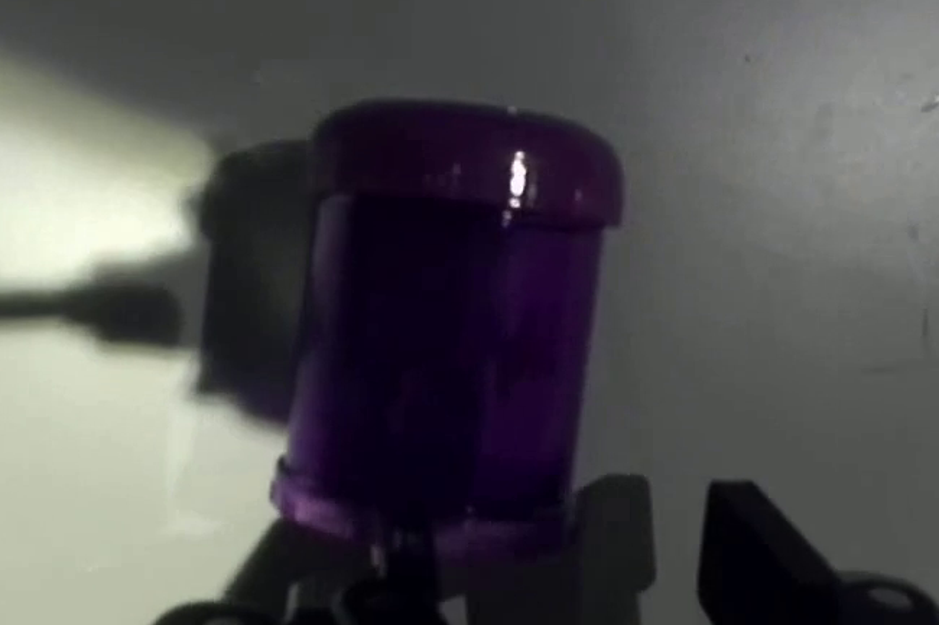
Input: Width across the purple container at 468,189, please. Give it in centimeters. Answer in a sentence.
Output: In reality, the purple container at 468,189 is 3.9 centimeters wide.
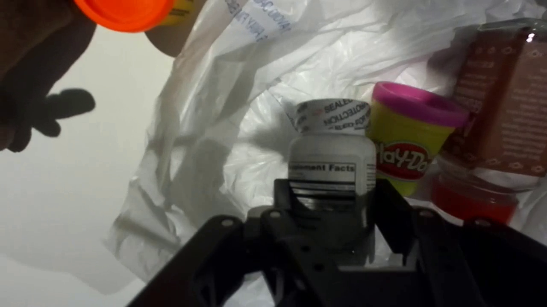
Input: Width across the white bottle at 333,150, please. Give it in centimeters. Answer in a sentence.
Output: In reality, the white bottle at 333,150 is 4.3 centimeters wide.
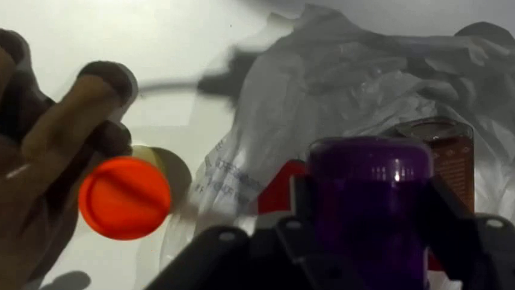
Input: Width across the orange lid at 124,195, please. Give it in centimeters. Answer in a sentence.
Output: In reality, the orange lid at 124,195 is 5.2 centimeters wide.
